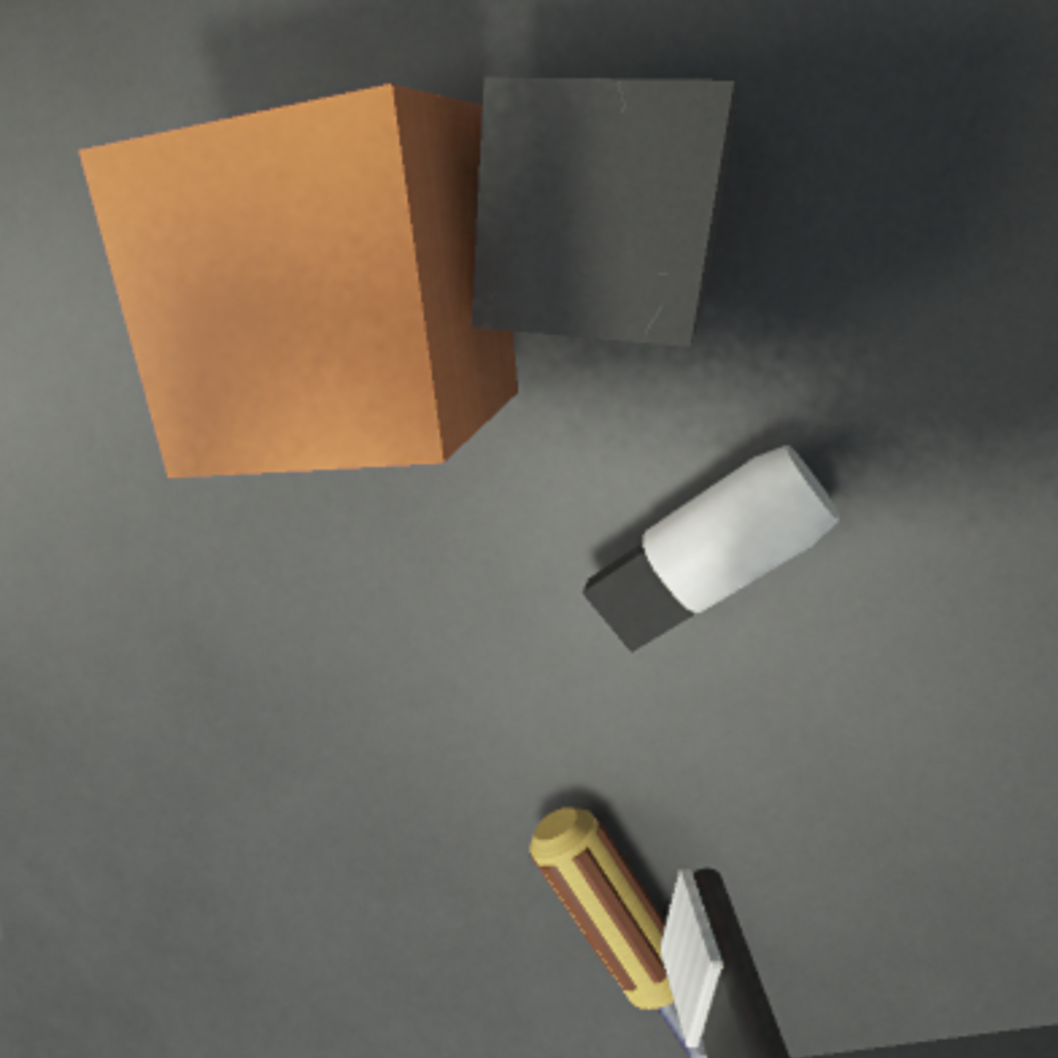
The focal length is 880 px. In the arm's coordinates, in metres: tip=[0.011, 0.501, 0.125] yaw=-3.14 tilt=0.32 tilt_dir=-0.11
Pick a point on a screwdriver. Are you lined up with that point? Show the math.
Screwdriver: at (611, 910)
Going straight down, the gripper lands at: (513, 588)
Error right in the picture: about 0.035 m
Error up in the picture: about -0.072 m
Picture right, in the arm's axes = (cos(yaw), sin(yaw)) = (cos(-3.14), sin(-3.14)) = (-1.000, -0.002)
Picture up, in the arm's axes = (-sin(yaw), cos(yaw)) = (0.002, -1.000)
Move = error right * picture right + error up * picture up = 0.035 * (-1.000, -0.002) + (-0.072) * (0.002, -1.000) = (-0.035, 0.072) m
New position = tip + move = (0.011, 0.501) + (-0.035, 0.072) = (-0.024, 0.573) m
Length of the move = sqrt((-0.035)^2 + 0.072^2) = 0.080 m
Lined up (within 0.02 m)? 0.080 >= 0.02, so no
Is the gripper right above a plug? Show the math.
Plug: at (713, 546)
Going straight down, the gripper lands at: (513, 588)
Error right in the picture: about 0.041 m
Error up in the picture: about 0.023 m
Picture right, in the arm's axes = (cos(yaw), sin(yaw)) = (cos(-3.14), sin(-3.14)) = (-1.000, -0.002)
Picture up, in the arm's axes = (-sin(yaw), cos(yaw)) = (0.002, -1.000)
Move = error right * picture right + error up * picture up = 0.041 * (-1.000, -0.002) + 0.023 * (0.002, -1.000) = (-0.041, -0.023) m
New position = tip + move = (0.011, 0.501) + (-0.041, -0.023) = (-0.030, 0.478) m
Length of the move = sqrt((-0.041)^2 + (-0.023)^2) = 0.047 m
Lined up (within 0.02 m)? 0.047 >= 0.02, so no
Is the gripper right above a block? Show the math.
Block: at (600, 206)
Going straight down, the gripper lands at: (513, 588)
Error right in the picture: about 0.015 m
Error up in the picture: about 0.082 m
Picture right, in the arm's axes = (cos(yaw), sin(yaw)) = (cos(-3.14), sin(-3.14)) = (-1.000, -0.002)
Picture up, in the arm's axes = (-sin(yaw), cos(yaw)) = (0.002, -1.000)
Move = error right * picture right + error up * picture up = 0.015 * (-1.000, -0.002) + 0.082 * (0.002, -1.000) = (-0.015, -0.082) m
New position = tip + move = (0.011, 0.501) + (-0.015, -0.082) = (-0.004, 0.419) m
Length of the move = sqrt((-0.015)^2 + (-0.082)^2) = 0.083 m
Lined up (within 0.02 m)? 0.083 >= 0.02, so no
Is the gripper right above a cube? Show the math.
Cube: at (306, 284)
Going straight down, the gripper lands at: (513, 588)
Error right in the picture: about -0.025 m
Error up in the picture: about 0.069 m
Picture right, in the arm's axes = (cos(yaw), sin(yaw)) = (cos(-3.14), sin(-3.14)) = (-1.000, -0.002)
Picture up, in the arm's axes = (-sin(yaw), cos(yaw)) = (0.002, -1.000)
Move = error right * picture right + error up * picture up = -0.025 * (-1.000, -0.002) + 0.069 * (0.002, -1.000) = (0.025, -0.069) m
New position = tip + move = (0.011, 0.501) + (0.025, -0.069) = (0.036, 0.432) m
Length of the move = sqrt(0.025^2 + (-0.069)^2) = 0.073 m
Lined up (within 0.02 m)? 0.073 >= 0.02, so no
